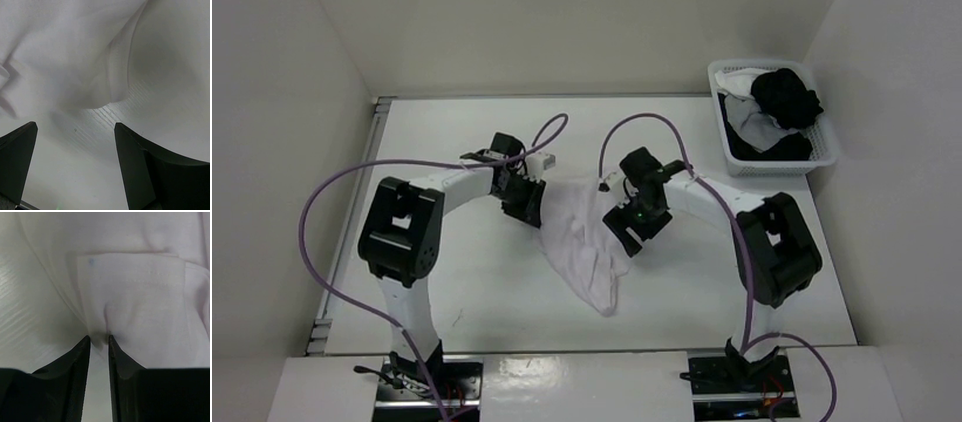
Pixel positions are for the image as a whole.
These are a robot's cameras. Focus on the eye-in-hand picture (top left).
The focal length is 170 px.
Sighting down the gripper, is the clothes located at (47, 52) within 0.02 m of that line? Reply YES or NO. NO
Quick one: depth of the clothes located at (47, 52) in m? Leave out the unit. 0.140
